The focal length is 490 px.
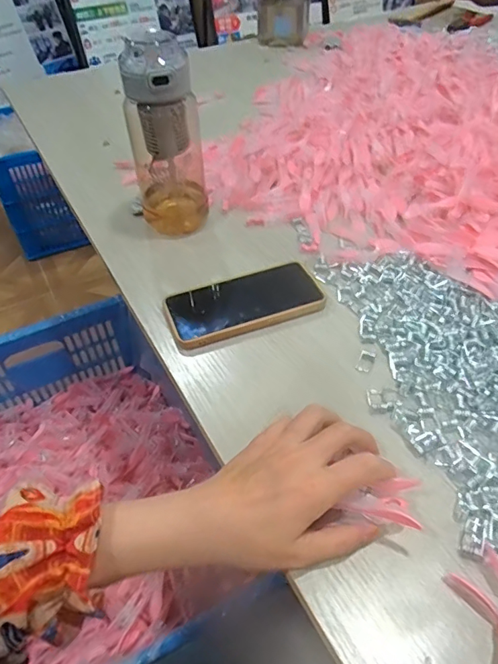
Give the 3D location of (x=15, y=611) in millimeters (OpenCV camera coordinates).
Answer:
(-136, 162, 282)

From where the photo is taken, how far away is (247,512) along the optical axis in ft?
1.01

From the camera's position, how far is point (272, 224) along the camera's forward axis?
2.001ft

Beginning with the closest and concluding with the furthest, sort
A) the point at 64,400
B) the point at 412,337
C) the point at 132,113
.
the point at 412,337
the point at 132,113
the point at 64,400

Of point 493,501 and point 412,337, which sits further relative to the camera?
point 412,337

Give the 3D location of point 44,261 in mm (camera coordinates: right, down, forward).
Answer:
(-740, -254, 1761)

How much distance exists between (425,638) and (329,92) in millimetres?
834

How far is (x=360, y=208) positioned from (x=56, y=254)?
58.00 inches

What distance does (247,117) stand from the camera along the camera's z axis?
2.730ft

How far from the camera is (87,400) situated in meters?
1.04

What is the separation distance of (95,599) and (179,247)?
0.40 m

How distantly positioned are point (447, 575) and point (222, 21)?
246.3 centimetres

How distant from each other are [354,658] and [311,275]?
13.83 inches

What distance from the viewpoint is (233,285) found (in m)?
0.53

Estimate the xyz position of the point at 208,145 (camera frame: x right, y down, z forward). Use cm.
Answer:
(-6.2, -28.6, 74.4)

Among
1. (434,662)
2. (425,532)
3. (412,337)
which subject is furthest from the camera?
(412,337)

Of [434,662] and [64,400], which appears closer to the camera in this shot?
[434,662]

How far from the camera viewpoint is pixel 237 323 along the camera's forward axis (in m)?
0.48

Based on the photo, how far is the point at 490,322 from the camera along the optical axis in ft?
1.51

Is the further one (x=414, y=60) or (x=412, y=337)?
(x=414, y=60)

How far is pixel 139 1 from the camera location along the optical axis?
218.9 centimetres

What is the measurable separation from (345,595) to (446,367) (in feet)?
0.71

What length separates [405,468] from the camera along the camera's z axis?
1.220 feet
